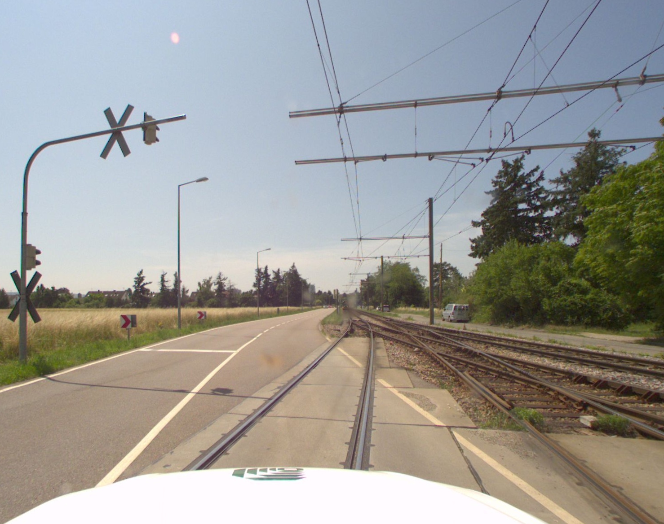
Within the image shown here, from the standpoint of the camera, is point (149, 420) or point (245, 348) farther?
point (245, 348)

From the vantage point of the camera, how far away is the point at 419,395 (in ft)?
25.1

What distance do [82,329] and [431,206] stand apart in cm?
3104

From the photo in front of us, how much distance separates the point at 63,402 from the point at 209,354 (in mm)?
6875

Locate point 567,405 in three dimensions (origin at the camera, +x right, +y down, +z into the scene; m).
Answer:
(3.87, 2.42, 7.88)

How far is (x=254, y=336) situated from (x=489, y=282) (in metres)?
25.9

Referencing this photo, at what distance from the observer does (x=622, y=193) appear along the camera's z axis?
23090 millimetres

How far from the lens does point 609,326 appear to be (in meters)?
30.4

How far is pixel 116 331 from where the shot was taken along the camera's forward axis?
17092 millimetres

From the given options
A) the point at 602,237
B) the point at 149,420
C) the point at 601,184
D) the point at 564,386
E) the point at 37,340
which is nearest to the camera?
the point at 149,420

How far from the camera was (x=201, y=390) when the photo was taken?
7.59 meters

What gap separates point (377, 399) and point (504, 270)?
33.1 m

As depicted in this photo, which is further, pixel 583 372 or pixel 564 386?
pixel 583 372

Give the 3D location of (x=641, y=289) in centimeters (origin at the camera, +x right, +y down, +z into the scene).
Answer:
(1540, 155, 2511)

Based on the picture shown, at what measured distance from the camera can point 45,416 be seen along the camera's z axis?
17.6 feet

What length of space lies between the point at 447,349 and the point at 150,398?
13.2 metres

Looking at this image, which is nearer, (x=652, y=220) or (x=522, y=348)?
(x=522, y=348)

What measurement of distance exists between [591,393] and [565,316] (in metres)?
25.3

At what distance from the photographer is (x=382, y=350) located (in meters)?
15.0

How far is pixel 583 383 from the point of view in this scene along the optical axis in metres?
10.0

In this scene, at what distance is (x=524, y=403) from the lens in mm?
8131

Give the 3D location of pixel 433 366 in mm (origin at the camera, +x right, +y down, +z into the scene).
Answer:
(2717, 2911, 12537)

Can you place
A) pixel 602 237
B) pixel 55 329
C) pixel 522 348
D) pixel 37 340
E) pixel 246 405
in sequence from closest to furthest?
pixel 246 405 < pixel 37 340 < pixel 55 329 < pixel 522 348 < pixel 602 237
